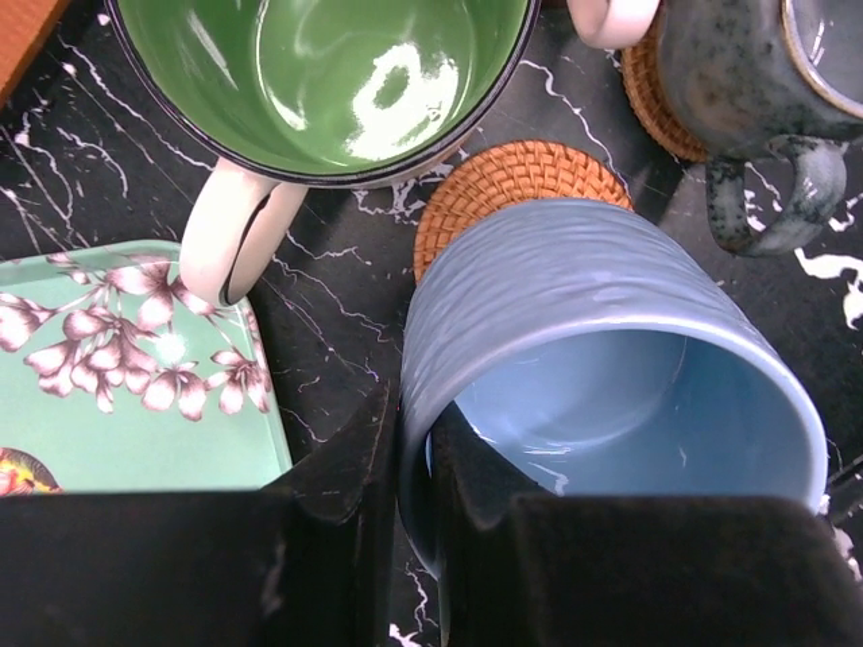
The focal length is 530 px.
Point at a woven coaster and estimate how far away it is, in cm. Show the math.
Position in the image: (510, 174)
Edges: (418, 226), (601, 165)
Apparent size = √((601 - 418)² + (226 - 165)²) = 193 px
Real size ≈ 8.8 cm
Distance from the camera = focal length · real size / apparent size = 530 · 8.8 / 193 = 24.2 cm
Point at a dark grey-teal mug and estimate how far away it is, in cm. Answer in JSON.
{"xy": [759, 74], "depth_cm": 15.8}
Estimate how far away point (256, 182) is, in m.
0.142
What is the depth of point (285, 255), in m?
0.254
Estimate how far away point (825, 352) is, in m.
0.269
